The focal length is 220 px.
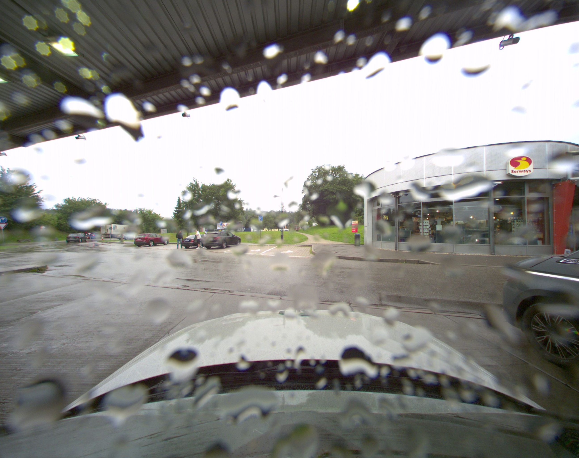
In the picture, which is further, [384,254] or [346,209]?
[346,209]

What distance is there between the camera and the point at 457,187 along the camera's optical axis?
39.6 ft

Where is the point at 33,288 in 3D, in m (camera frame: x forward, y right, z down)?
(5.92, -7.11, 1.65)

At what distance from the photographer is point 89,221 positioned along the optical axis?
56.3m

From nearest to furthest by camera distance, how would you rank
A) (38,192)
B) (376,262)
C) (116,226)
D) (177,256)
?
(376,262) < (177,256) < (38,192) < (116,226)

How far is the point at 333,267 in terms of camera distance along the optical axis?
28.1 feet

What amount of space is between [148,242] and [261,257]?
21762 mm

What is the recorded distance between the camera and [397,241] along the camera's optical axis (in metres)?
13.7

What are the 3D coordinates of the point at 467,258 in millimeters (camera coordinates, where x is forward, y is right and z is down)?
(9936, 7988, 1401)

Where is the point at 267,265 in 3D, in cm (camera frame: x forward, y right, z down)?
(961, -117, 163)

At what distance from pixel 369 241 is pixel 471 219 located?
44.0 feet

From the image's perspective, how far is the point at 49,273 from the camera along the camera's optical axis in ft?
27.2

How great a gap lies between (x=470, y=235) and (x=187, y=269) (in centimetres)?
1419

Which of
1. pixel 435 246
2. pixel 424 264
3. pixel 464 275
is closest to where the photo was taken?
pixel 464 275

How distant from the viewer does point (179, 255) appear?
21877 millimetres

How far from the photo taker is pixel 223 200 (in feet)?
170

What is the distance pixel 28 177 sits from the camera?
4126 centimetres

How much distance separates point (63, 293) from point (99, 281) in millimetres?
1412

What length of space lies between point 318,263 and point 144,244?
26.0 metres

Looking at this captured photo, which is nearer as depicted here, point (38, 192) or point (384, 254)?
point (384, 254)

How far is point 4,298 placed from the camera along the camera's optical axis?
500cm

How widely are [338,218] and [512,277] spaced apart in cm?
4653
